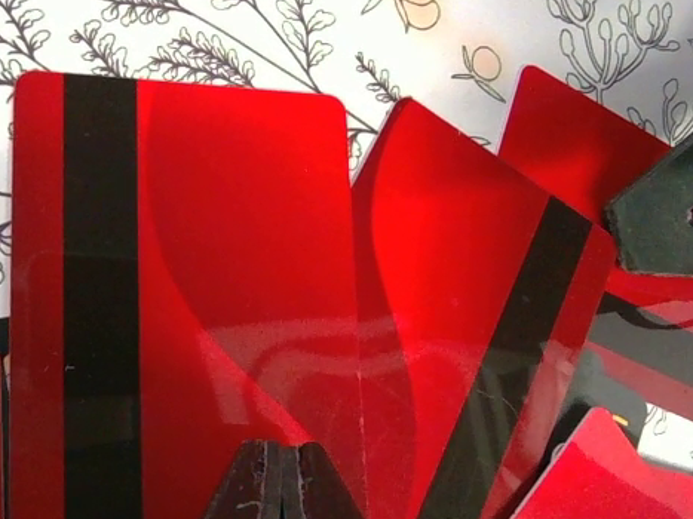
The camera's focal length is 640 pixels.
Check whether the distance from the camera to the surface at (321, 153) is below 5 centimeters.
No

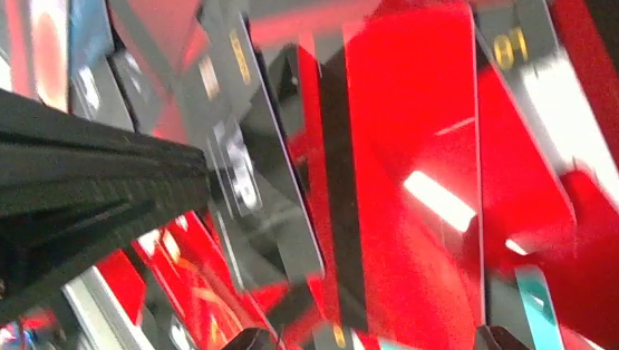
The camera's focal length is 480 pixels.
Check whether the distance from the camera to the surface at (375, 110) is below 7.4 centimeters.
No

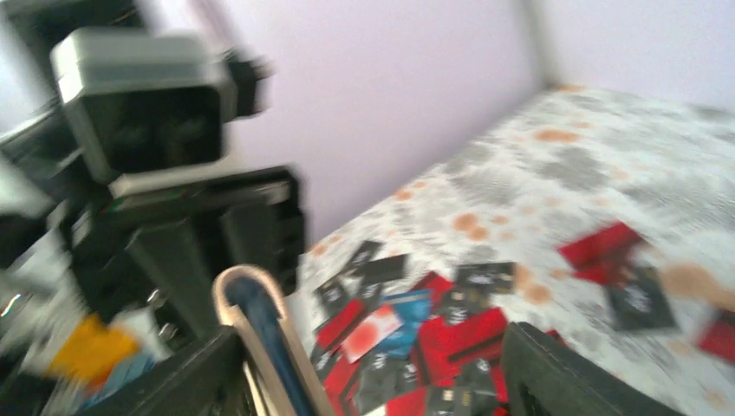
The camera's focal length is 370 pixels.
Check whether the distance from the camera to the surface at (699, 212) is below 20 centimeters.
No

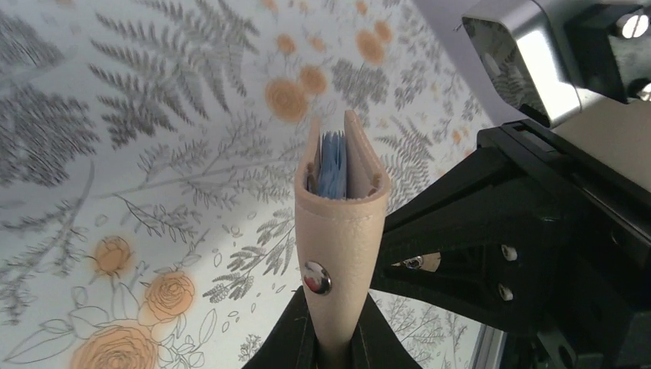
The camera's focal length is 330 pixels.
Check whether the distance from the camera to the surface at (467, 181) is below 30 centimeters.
Yes

